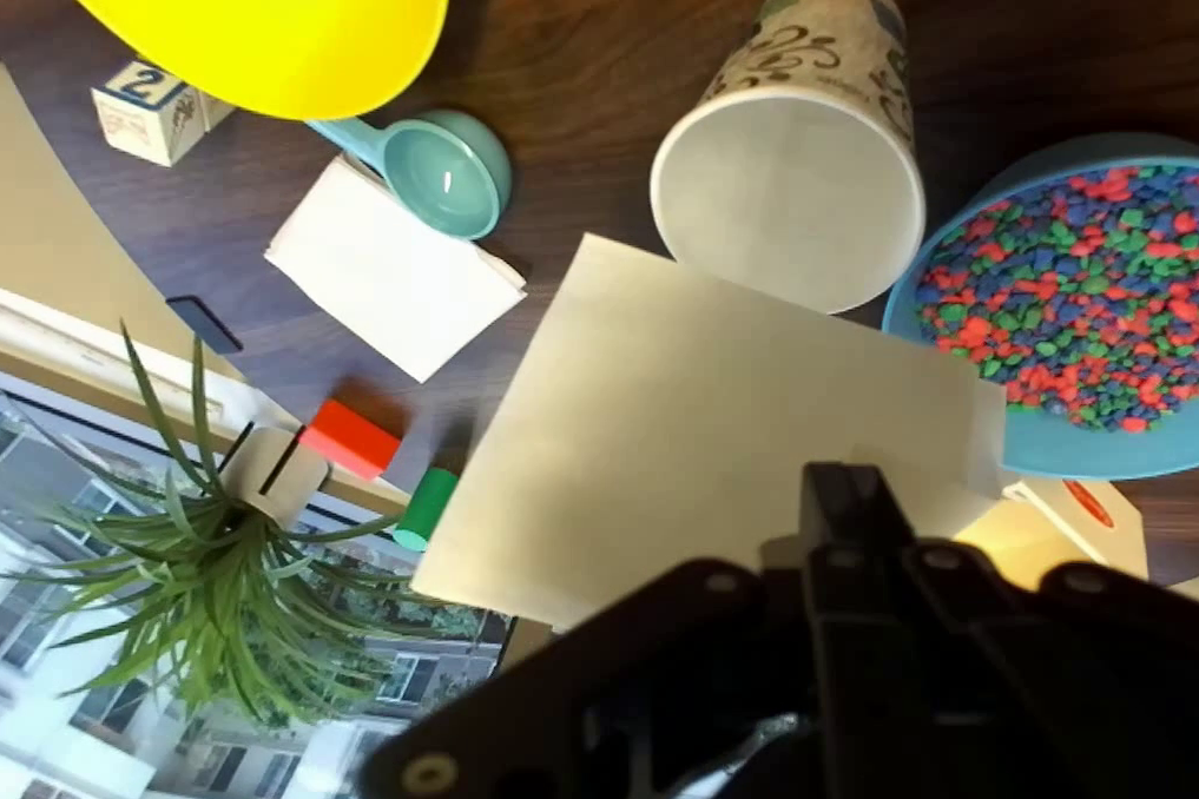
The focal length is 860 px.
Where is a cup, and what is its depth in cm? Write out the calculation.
Pixel: (788, 198)
Endpoints: (657, 156), (914, 156)
Size in pixels = 914 - 657 = 257 px
True size ≈ 7.8 cm
Depth = focal length × true size / size in pixels = 860 × 7.8 / 257 = 26.1 cm
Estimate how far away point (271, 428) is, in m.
1.04
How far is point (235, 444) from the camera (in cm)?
104.4
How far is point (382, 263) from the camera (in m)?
0.49
